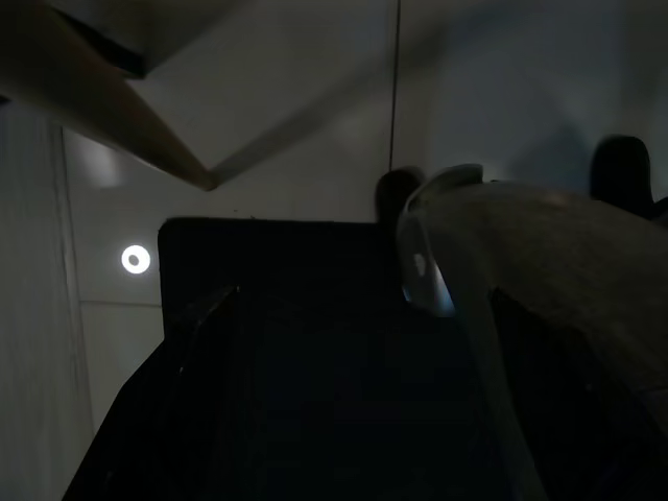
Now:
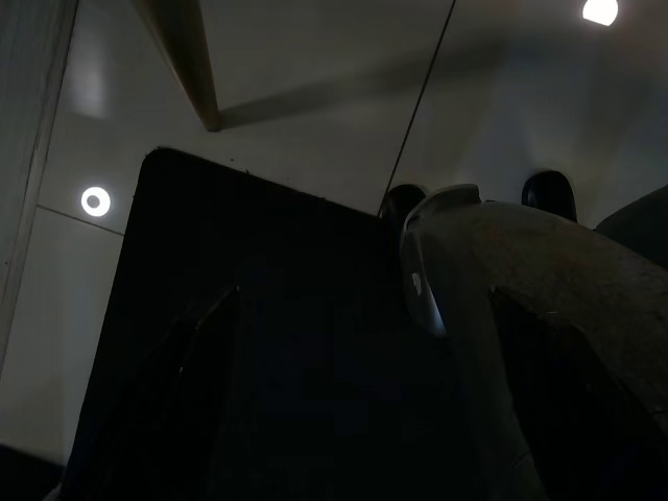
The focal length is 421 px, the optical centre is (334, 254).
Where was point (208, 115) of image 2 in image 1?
[198, 179]
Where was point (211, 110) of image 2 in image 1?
[199, 174]
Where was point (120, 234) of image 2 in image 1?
[158, 306]
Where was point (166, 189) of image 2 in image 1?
[185, 255]
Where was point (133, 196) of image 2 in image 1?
[159, 270]
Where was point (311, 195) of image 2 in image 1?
[318, 221]
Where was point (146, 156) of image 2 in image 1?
[159, 230]
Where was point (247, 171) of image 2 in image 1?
[253, 217]
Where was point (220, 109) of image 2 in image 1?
[210, 168]
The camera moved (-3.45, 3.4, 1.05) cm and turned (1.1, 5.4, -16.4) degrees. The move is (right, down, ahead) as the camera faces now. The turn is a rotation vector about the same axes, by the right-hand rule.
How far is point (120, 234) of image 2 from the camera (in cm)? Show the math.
In image 1: (158, 306)
Lens distortion: small
With the camera's turn undone = (158, 306) rotated by (-1.1, -5.4, 16.4) degrees = (100, 257)
Disparity in y = 257 - 234 = 23 px
Pixels from centre = 257 - 254 = 3 px
Depth = (focal length * move down - pixels from centre * move ahead) / disparity = (421 * 3.4 - 3 * 1.05) / 23 = (1431.4 - 3.15) / 23 = 1428.25 / 23 = 62.1 cm
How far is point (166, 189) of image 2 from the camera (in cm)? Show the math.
In image 1: (185, 255)
Lens distortion: small
With the camera's turn undone = (185, 255) rotated by (-1.1, -5.4, 16.4) degrees = (144, 214)
Disparity in y = 214 - 189 = 25 px
Pixels from centre = 214 - 254 = -40 px
Depth = (focal length * move down - pixels from centre * move ahead) / disparity = (421 * 3.4 - (-40) * 1.05) / 25 = (1431.4 - (-42)) / 25 = 1473.4 / 25 = 58.9 cm
